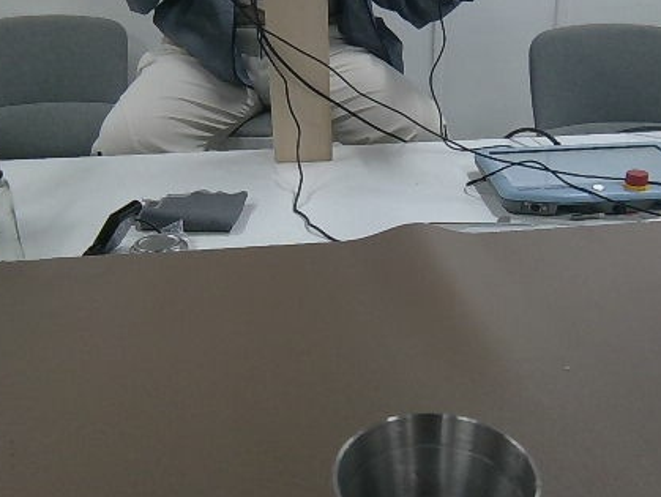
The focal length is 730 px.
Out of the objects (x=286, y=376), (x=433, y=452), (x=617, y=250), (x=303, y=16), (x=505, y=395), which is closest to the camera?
(x=433, y=452)

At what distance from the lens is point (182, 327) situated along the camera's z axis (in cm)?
47.3

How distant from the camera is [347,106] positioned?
139.9 cm

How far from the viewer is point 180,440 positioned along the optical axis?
0.366m

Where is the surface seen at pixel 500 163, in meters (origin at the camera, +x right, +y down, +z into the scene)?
(0.246, -0.123, 1.045)

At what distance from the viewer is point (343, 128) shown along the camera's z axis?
139.2 centimetres

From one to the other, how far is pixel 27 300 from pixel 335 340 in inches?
8.67

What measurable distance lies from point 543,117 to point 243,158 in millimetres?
931

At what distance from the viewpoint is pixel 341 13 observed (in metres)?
1.541

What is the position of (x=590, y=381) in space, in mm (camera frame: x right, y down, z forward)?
(144, 74, 398)

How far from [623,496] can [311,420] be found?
0.154 m

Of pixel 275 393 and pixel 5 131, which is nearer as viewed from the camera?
pixel 275 393

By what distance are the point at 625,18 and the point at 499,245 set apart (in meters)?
2.196

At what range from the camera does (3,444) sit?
370mm

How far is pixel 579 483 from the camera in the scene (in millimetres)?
325

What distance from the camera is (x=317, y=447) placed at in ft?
1.171

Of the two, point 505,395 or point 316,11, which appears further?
point 316,11

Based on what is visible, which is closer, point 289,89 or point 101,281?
point 101,281

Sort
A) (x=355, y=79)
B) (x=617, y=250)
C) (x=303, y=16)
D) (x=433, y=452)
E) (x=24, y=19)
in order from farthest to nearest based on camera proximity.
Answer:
(x=24, y=19) > (x=355, y=79) > (x=303, y=16) > (x=617, y=250) > (x=433, y=452)

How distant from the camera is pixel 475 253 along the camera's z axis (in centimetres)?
56.5

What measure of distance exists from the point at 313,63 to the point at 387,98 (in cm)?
28.6

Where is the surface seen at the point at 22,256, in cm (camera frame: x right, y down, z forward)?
(-26.4, 0.7, 65.2)

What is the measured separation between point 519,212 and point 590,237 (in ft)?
1.136
